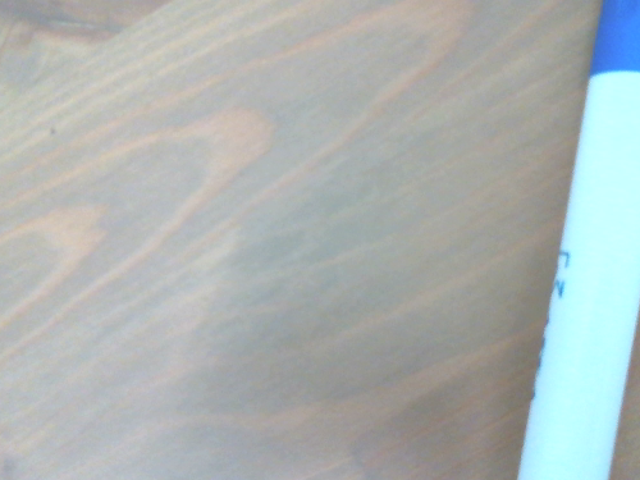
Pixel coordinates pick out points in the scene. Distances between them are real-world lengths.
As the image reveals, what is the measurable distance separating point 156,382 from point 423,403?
0.052m

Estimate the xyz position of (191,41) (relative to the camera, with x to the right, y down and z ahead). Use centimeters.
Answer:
(-2.5, -3.9, 15.5)

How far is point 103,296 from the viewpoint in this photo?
0.156 meters

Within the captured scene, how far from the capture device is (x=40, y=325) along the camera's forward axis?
15.8 cm

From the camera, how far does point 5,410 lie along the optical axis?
159 mm

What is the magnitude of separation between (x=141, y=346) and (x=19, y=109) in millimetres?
53

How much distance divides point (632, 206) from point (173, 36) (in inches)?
3.62

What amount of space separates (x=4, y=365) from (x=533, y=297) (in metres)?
0.105

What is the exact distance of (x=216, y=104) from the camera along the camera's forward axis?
0.504 ft

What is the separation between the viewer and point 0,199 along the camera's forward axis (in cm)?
16.0

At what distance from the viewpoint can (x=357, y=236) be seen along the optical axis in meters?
0.149

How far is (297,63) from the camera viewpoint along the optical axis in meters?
0.151

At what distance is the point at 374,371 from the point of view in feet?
0.486

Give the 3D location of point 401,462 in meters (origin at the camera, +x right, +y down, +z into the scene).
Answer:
(0.015, 0.042, 0.147)

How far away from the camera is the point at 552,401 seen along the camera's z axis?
12.8 centimetres

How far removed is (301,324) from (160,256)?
31 millimetres

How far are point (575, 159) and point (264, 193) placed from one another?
5.9 cm

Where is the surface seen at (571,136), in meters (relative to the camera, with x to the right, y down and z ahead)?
(0.047, -0.019, 0.144)
